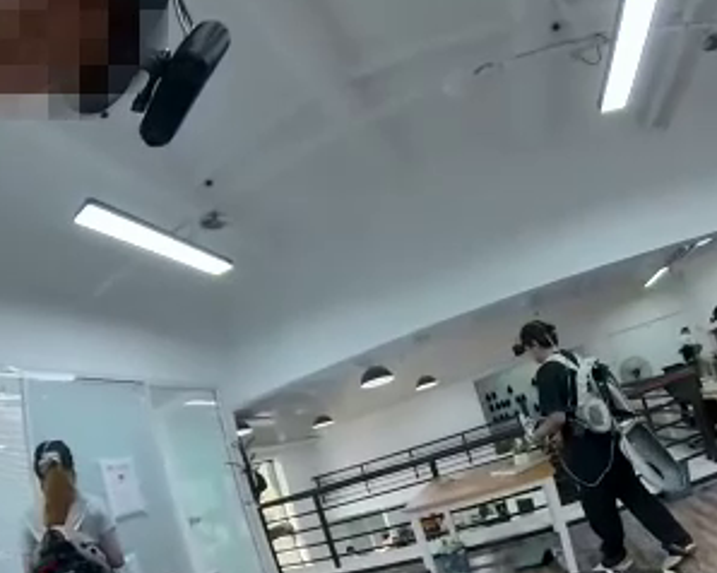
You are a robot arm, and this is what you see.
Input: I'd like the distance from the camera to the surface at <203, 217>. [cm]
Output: The camera is 253.7 centimetres from the surface at <203, 217>.
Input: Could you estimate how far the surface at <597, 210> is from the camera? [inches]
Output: About 128.6 inches.
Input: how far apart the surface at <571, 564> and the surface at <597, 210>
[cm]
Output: roughly 328.2 centimetres
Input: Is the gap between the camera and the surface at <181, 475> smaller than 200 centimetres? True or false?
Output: false
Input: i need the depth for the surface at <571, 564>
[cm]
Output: 156.5 centimetres from the camera.
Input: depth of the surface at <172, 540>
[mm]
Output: 2635 millimetres, roughly.
